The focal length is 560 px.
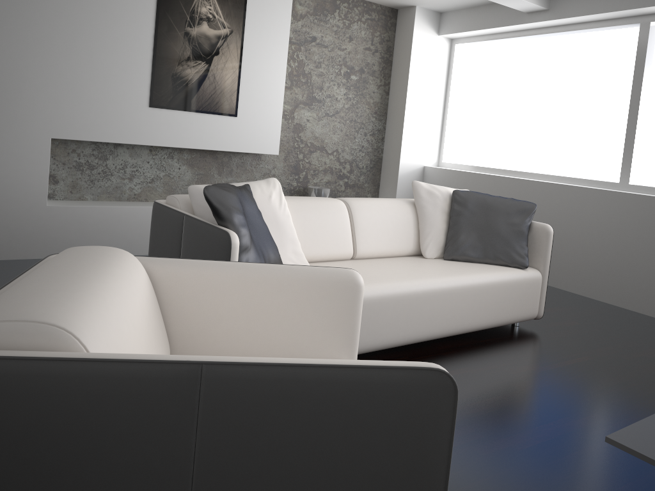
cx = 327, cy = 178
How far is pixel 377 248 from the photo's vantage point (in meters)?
3.38

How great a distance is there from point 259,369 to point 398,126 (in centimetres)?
510

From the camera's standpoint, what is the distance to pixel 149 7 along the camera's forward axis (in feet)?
14.1

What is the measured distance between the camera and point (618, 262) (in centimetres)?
431

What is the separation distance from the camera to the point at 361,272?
2.95 m

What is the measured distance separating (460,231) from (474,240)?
0.33 feet

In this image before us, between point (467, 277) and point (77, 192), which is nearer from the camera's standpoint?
point (467, 277)

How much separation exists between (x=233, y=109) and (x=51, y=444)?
400cm

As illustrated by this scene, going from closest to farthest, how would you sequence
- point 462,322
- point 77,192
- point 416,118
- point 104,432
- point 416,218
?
point 104,432
point 462,322
point 416,218
point 77,192
point 416,118

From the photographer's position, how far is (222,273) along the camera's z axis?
1637 mm

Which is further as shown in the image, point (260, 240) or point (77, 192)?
point (77, 192)

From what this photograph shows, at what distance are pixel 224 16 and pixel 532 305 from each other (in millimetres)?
3202

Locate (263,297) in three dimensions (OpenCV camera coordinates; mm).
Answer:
(-188, 353, 1660)

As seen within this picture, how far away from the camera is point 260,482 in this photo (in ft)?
3.18

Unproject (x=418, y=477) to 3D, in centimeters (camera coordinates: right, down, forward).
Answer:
(17, 54, 102)

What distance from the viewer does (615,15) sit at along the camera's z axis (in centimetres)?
450

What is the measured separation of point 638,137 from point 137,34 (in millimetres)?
3980

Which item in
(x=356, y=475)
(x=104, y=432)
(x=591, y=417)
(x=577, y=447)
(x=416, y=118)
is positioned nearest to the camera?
(x=104, y=432)

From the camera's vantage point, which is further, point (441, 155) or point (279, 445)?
point (441, 155)

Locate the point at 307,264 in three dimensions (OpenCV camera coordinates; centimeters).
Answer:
(-11, 45, 294)

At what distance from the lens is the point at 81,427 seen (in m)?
0.91

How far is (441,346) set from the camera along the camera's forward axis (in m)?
3.04

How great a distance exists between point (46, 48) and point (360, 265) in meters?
2.68
